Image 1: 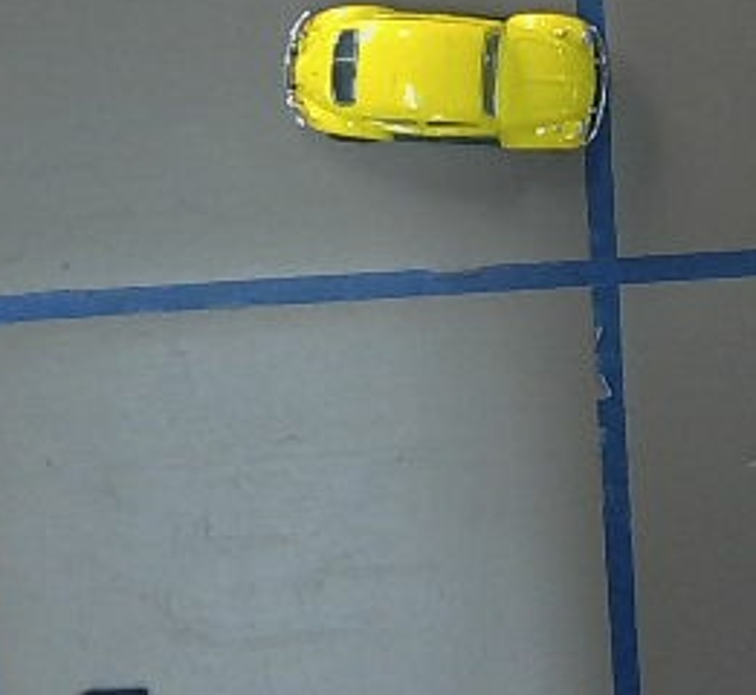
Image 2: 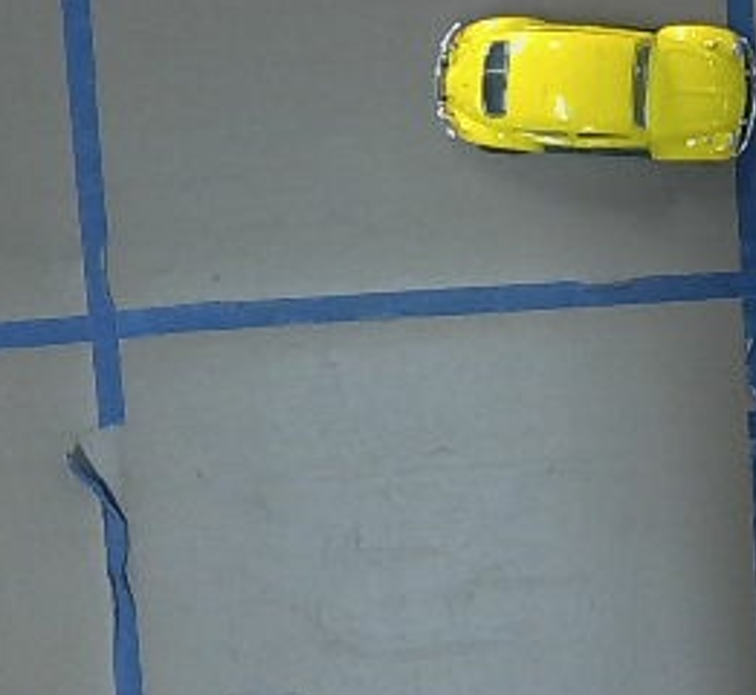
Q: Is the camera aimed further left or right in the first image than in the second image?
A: right
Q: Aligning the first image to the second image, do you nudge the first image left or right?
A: right
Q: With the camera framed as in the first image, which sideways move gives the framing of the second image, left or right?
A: left
